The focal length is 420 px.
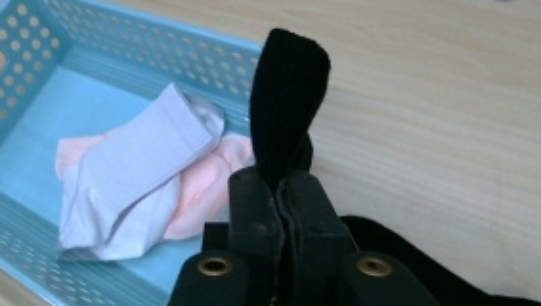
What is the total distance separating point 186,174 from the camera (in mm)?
334

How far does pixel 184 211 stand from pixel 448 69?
24.0cm

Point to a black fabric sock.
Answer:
[287, 96]

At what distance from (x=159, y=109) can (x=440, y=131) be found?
0.737 feet

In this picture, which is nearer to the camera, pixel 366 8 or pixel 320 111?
pixel 320 111

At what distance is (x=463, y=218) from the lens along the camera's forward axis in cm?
30.2

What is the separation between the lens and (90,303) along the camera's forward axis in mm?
260

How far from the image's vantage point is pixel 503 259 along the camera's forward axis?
0.941 ft

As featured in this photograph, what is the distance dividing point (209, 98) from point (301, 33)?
104 millimetres

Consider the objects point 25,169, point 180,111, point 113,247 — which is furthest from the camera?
point 25,169

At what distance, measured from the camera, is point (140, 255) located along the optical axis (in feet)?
1.012

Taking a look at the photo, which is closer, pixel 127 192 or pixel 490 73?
pixel 127 192

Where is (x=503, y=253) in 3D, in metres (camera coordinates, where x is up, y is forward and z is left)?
(-0.068, 0.288, -0.155)

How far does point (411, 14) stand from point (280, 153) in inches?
12.97

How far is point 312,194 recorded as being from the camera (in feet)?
0.305

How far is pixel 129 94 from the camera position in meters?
0.391

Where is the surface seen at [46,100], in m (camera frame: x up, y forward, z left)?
(0.054, 0.406, 0.228)

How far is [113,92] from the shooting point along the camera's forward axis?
15.55 inches
